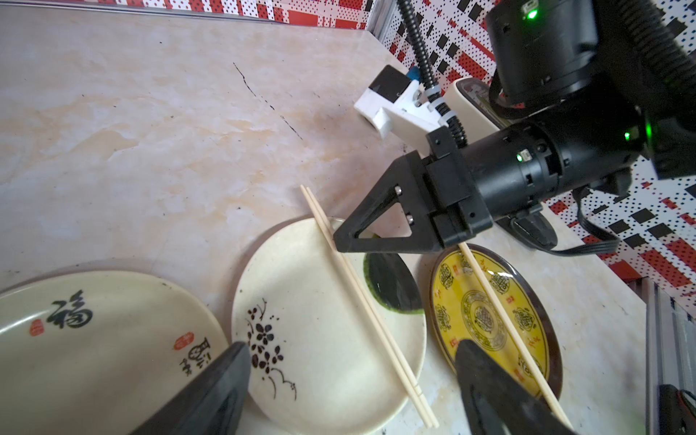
Prompt: What forward advance puts the fingertips level with the calligraphy plate seen at 100,334? Answer in centimetres. Leave out the unit.
Response: 3.5

Prompt: Does the calligraphy plate seen at 100,334 appear on the left or right relative to the tool tip?
Response: left

